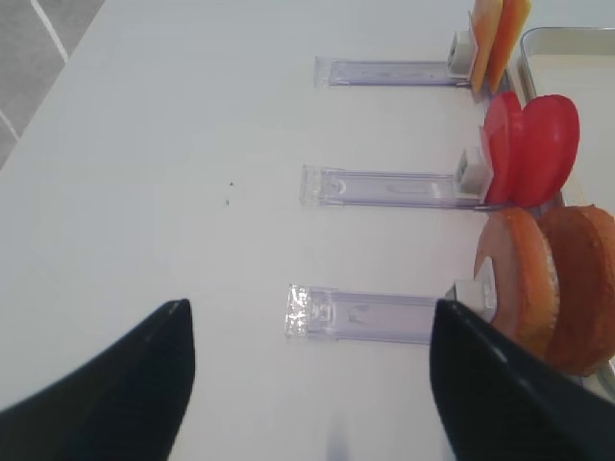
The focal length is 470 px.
### Hey, which is nearer the camera, the point at (425, 294) or the point at (517, 328)?
A) the point at (425, 294)
B) the point at (517, 328)
B

### Roughly how far is the point at (90, 183) from the point at (576, 332) in the actual scene?
A) 782 millimeters
B) 379 millimeters
C) 184 millimeters
D) 1612 millimeters
B

### Kindly provide the distance between the point at (340, 307) and the point at (517, 328).
A) 243 millimeters
B) 125 millimeters
C) 473 millimeters
D) 64 millimeters
B

